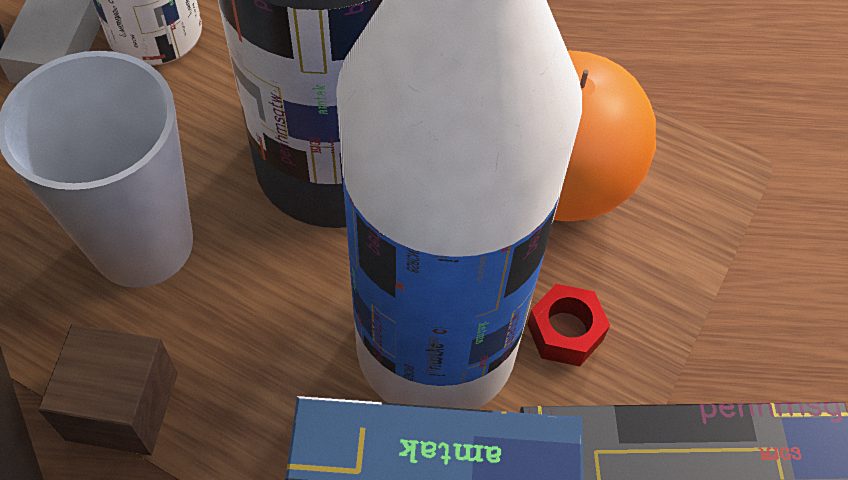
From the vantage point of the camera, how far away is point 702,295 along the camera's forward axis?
1.557 ft

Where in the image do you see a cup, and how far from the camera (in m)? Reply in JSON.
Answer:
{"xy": [97, 140], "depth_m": 0.447}

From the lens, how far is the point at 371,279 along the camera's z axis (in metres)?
0.349

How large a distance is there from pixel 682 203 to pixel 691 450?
0.564 ft

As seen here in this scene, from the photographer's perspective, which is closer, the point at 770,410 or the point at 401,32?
the point at 401,32

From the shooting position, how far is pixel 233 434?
432 millimetres

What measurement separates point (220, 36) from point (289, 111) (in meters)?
0.165

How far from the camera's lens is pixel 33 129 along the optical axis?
413mm

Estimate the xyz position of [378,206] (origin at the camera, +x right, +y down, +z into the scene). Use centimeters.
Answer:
(-1.4, -1.0, 30.0)

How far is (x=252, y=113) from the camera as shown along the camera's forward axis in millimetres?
433

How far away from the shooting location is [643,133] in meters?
0.445

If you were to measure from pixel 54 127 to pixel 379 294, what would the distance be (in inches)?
6.99

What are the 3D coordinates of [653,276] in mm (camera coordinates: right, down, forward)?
(114, 18, 479)

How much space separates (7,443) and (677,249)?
1.053 feet

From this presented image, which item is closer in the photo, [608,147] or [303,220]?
[608,147]

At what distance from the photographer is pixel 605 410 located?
1.221 feet

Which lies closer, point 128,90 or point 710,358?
point 128,90

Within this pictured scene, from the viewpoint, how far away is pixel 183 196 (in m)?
0.438
